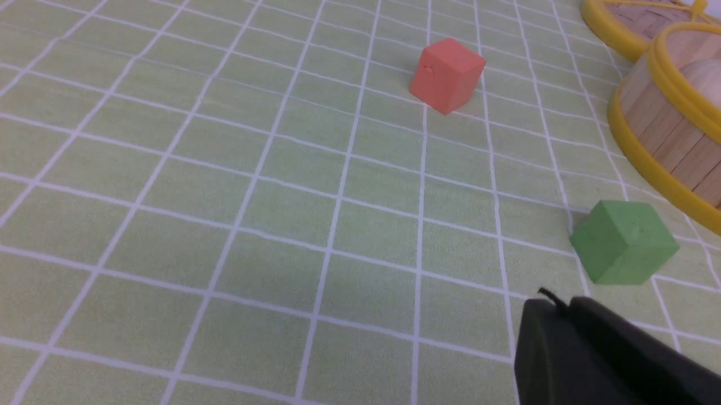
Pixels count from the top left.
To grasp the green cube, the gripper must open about 2 inches.
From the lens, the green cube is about 11 inches away.
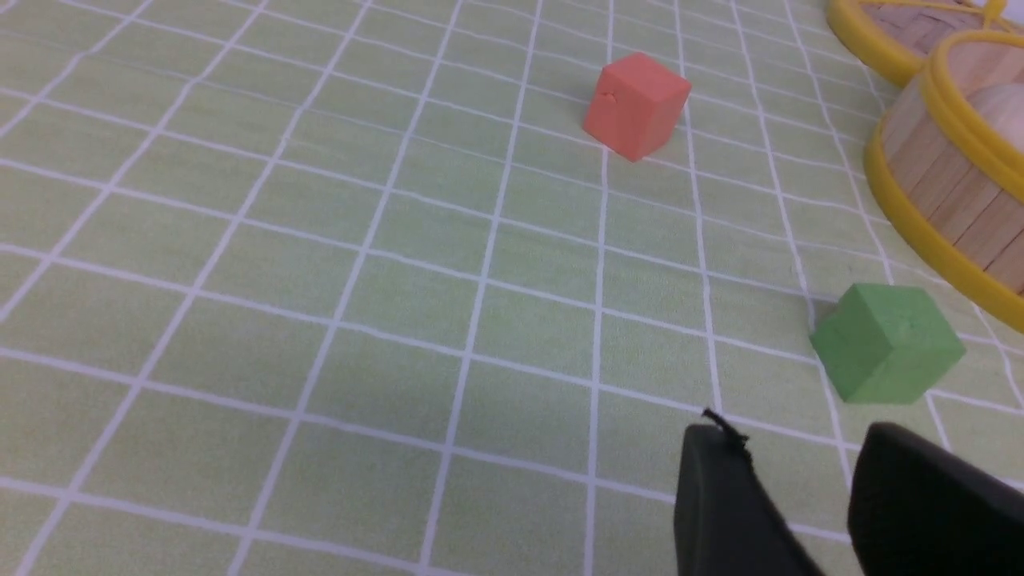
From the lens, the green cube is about 11 inches away.
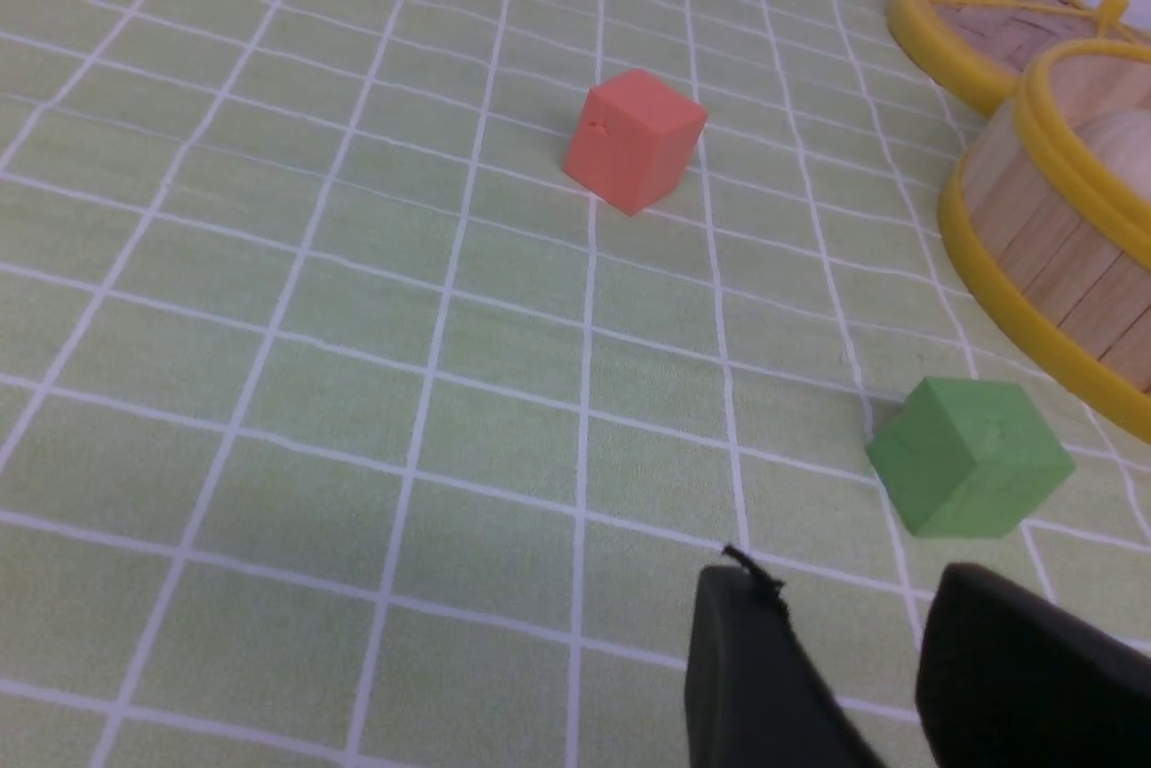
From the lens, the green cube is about 11 inches away.
